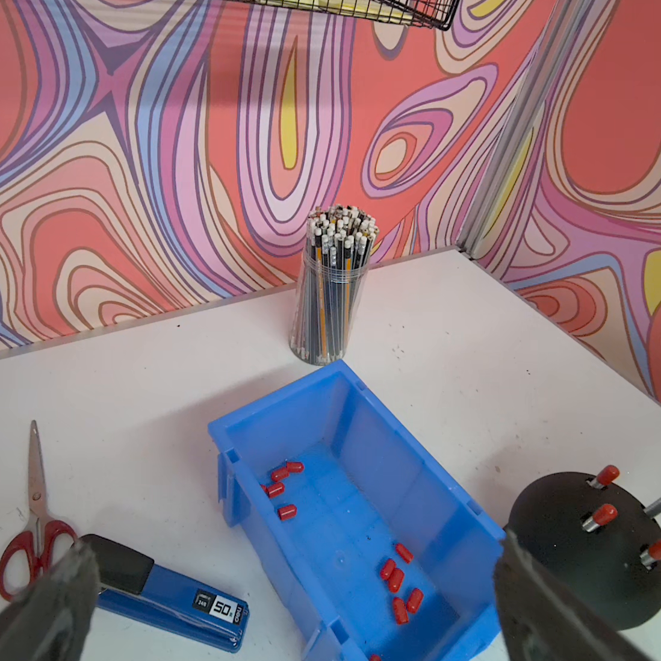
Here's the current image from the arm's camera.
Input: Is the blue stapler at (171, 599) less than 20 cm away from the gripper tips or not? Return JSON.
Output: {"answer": false}
